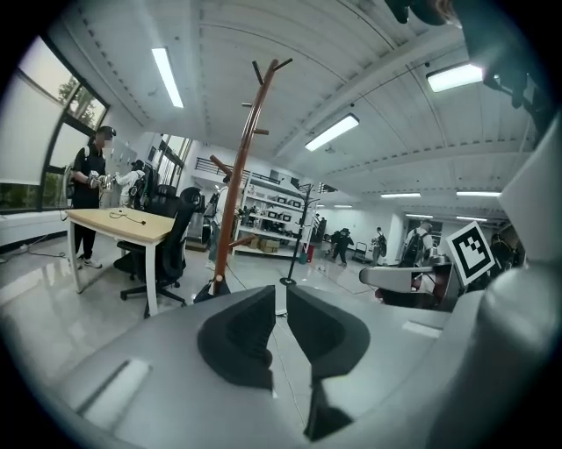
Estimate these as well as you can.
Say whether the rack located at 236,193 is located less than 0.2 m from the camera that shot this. no
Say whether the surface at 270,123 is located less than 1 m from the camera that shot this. no
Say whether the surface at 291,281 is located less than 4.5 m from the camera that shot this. yes
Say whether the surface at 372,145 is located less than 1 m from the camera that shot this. no
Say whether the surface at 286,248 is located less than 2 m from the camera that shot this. no
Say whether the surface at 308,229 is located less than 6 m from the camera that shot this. yes
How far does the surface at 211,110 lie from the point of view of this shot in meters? 1.99 m
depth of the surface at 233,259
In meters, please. 2.63 m
